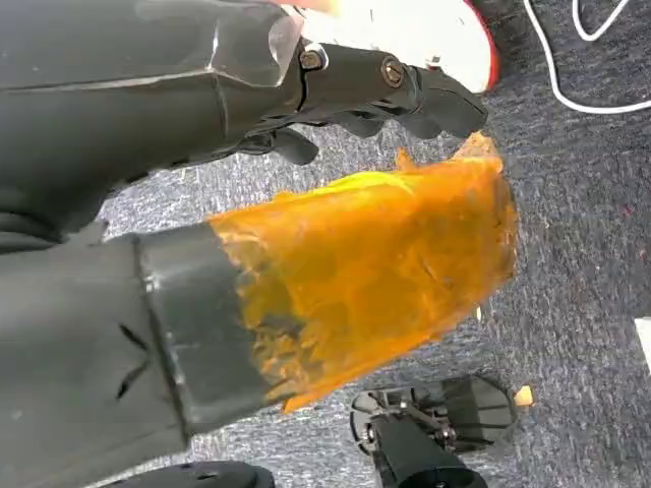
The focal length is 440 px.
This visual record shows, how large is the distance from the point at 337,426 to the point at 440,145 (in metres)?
0.451

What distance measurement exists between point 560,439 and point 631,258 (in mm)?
241

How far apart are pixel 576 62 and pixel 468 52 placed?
5.84 inches

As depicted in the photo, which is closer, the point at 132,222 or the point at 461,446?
the point at 461,446

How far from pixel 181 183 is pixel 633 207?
2.484 ft

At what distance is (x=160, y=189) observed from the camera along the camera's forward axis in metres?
0.900

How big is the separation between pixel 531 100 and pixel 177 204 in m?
0.652

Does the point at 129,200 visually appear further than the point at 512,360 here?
Yes

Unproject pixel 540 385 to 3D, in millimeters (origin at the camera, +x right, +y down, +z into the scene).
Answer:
(274, 182, 526)

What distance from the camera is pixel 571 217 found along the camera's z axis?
527 millimetres

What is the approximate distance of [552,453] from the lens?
51.1 centimetres

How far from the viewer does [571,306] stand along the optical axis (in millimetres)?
518

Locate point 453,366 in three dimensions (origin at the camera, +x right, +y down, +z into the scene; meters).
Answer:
(0.176, 0.169, 0.581)

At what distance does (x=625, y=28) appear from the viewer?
51.6 cm

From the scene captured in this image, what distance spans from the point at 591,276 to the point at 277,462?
0.555 metres

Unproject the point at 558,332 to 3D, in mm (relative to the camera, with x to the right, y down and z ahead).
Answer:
(296, 113, 521)

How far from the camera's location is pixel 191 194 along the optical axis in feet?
2.813

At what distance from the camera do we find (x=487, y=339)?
1.849ft

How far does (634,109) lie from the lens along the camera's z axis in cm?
50.2

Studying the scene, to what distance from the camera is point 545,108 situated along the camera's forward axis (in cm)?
55.5

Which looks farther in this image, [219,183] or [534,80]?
[219,183]
